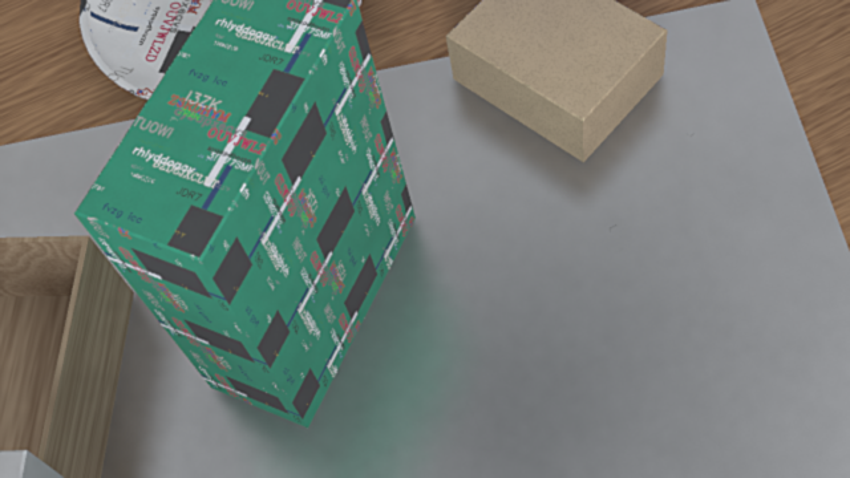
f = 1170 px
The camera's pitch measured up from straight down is 29 degrees.
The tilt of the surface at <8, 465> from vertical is 90 degrees.
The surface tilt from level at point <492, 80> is 90 degrees.
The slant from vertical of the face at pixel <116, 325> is 0 degrees.
